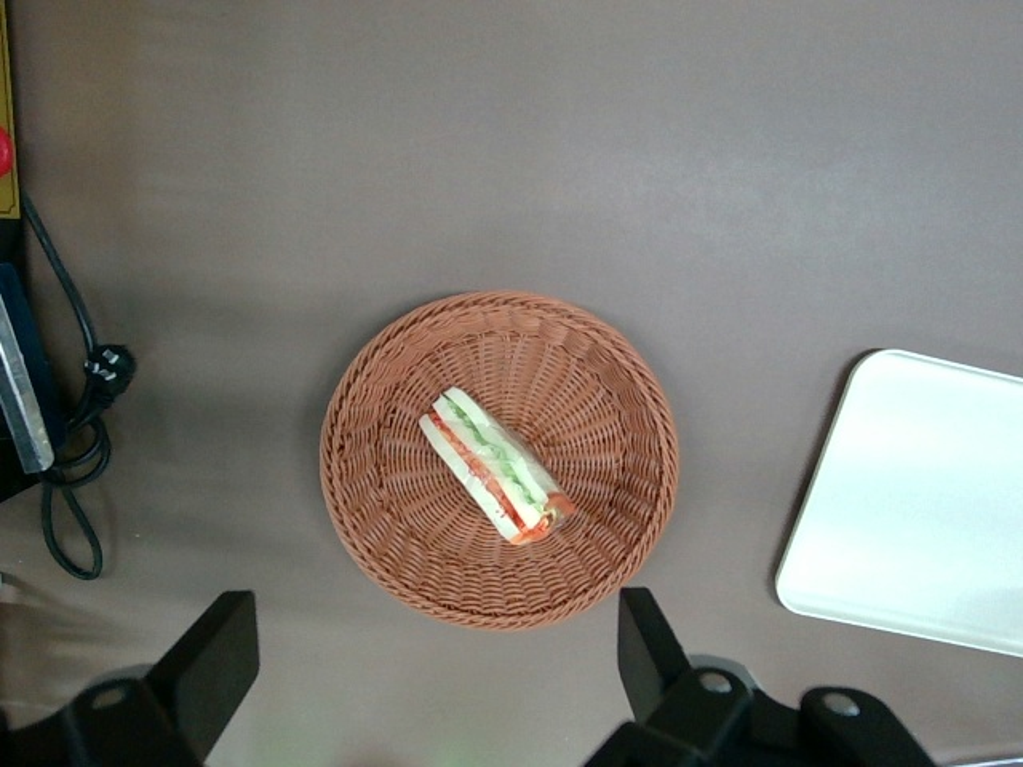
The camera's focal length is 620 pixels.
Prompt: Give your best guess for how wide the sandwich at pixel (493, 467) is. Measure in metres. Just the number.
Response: 0.054

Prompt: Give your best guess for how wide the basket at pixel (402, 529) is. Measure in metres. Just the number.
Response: 0.292

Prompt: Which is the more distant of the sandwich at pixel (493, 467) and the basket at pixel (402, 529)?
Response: basket

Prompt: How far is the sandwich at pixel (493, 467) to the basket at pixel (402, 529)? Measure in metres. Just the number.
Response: 0.142

